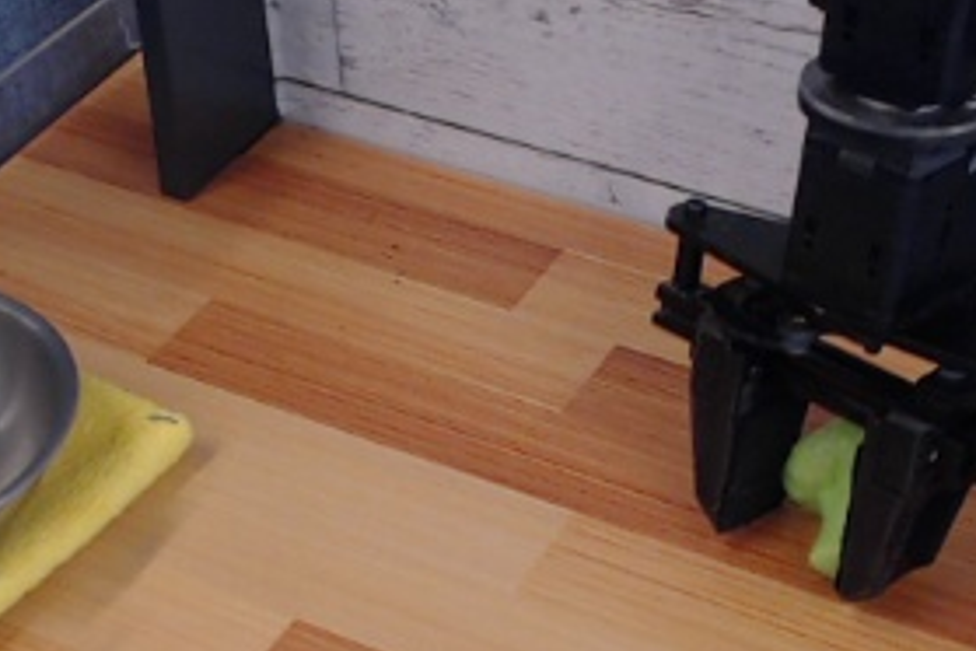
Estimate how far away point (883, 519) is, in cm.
45.3
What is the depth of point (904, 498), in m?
0.45
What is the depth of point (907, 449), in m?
0.44
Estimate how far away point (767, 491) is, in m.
0.50
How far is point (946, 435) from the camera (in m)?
0.44
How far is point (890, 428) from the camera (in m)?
0.44
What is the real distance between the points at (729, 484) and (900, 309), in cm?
6.6
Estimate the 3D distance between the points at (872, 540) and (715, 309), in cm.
6.2
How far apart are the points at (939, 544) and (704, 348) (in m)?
0.07
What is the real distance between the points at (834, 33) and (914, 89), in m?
0.02
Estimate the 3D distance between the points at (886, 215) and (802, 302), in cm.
3.0
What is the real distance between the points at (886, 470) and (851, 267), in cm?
4.3
